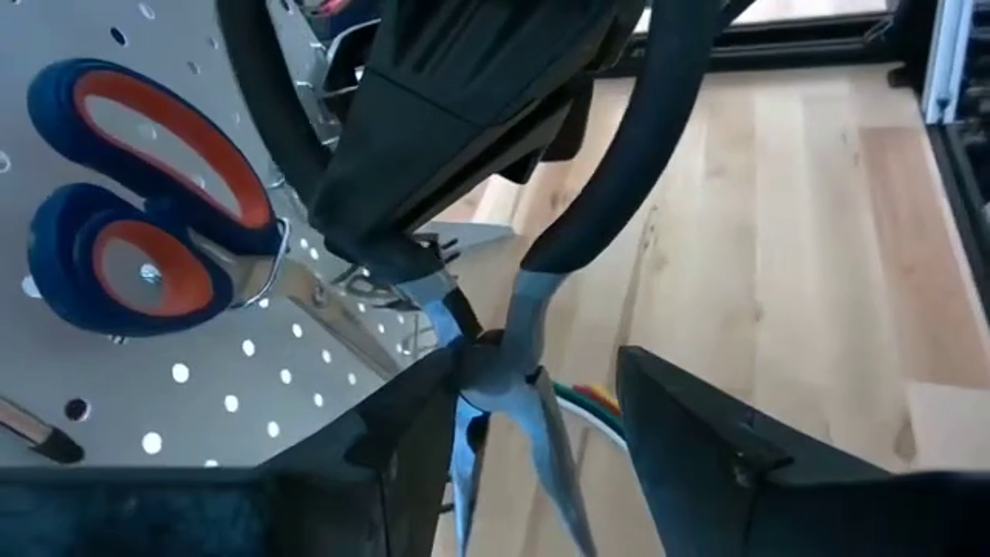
1. Is the scissors at (214, 246) less than 300 mm from the gripper's fingertips? Return JSON.
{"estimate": true}
